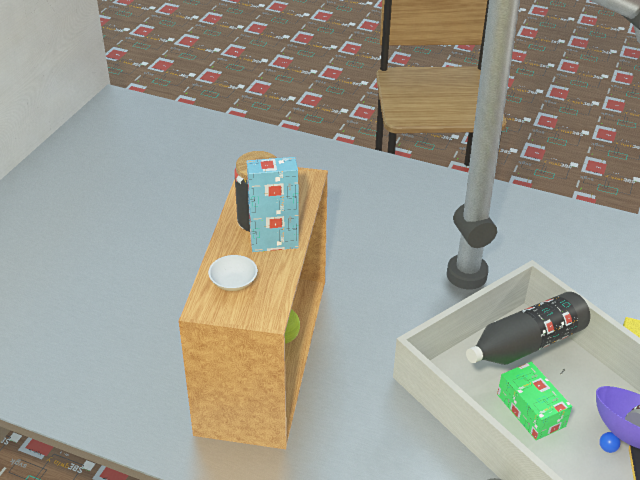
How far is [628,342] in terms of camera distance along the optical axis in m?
1.901

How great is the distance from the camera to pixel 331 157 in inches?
100.57

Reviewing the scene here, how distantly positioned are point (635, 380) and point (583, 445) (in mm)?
205

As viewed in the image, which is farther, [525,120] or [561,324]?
[525,120]

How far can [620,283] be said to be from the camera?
7.170 ft

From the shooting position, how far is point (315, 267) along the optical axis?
2.139 meters

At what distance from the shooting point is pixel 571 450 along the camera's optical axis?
5.965 feet

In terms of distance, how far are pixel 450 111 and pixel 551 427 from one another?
1743 millimetres

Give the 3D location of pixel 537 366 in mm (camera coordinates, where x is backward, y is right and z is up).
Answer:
(-1982, 466, -271)

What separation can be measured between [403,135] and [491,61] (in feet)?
7.431

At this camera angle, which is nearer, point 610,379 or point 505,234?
point 610,379

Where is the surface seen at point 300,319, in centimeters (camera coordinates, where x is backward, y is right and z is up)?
(-207.2, -4.4, -17.8)

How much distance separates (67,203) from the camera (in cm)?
238.8

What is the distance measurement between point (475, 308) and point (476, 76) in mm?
1757

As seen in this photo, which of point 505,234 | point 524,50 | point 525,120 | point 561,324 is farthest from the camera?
point 524,50

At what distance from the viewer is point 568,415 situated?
6.020 feet

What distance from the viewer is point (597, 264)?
2.235m
